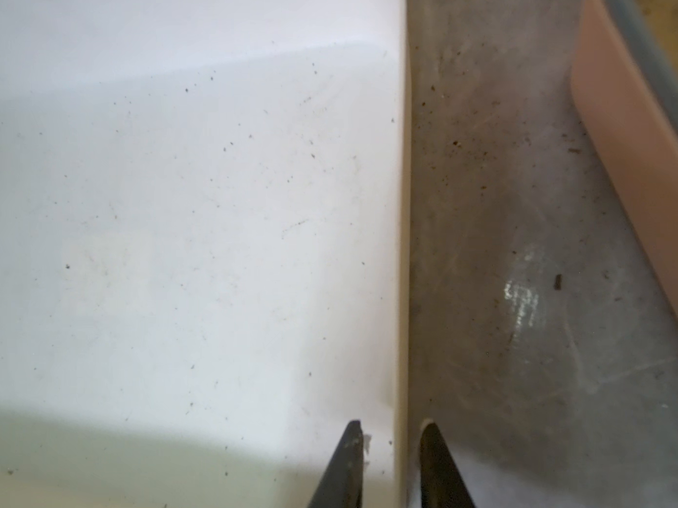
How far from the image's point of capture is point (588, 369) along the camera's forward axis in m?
0.089

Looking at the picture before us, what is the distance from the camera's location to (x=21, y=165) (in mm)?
185

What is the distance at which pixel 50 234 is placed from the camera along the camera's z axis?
175mm

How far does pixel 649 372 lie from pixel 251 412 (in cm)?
12.9

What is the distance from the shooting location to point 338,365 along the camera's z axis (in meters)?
0.113

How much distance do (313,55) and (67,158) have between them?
5.12 inches

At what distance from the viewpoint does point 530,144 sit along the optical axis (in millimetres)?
99

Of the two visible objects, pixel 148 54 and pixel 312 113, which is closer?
pixel 312 113

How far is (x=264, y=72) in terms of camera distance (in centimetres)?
13.4

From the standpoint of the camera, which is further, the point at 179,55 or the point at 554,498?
the point at 179,55

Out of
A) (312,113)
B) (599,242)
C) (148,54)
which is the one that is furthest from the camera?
(148,54)

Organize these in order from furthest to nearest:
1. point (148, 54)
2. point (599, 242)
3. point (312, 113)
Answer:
point (148, 54), point (312, 113), point (599, 242)

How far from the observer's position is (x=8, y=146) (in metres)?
0.189

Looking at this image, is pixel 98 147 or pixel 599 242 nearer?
pixel 599 242

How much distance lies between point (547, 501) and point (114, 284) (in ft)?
0.596

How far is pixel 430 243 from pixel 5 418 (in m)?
0.207

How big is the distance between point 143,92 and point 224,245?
0.256ft

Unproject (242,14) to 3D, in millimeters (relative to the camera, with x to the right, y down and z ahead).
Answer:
(-34, -81, 124)

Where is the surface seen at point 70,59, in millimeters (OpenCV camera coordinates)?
(-115, -79, 158)

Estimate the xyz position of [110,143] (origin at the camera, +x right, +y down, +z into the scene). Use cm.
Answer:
(-10.2, -4.7, 16.3)

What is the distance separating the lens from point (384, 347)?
108 mm

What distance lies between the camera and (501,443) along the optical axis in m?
0.097
